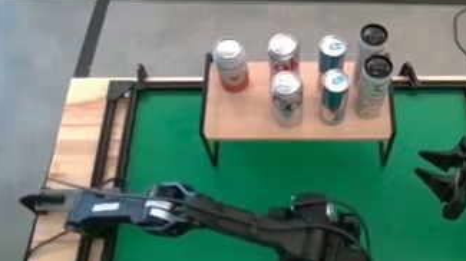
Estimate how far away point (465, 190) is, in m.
0.82
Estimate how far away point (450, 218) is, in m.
0.83
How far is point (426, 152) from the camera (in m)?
0.90
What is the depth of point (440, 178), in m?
0.85
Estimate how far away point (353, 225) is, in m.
0.86
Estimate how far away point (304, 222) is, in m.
0.72
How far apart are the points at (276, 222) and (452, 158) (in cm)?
39.8
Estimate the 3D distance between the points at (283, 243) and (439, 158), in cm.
38.8
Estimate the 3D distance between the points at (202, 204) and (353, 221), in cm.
30.0
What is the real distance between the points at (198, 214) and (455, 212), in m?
0.45
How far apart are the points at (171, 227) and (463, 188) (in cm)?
51.0
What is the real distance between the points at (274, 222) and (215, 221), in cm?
9.1
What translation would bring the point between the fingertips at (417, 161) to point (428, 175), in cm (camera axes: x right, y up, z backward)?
1.0, -2.6, 3.1
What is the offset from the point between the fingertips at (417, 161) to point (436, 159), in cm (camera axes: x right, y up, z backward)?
4.2, 0.2, -1.6
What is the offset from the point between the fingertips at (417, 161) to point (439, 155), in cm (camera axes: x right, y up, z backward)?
4.4, 1.1, -0.7
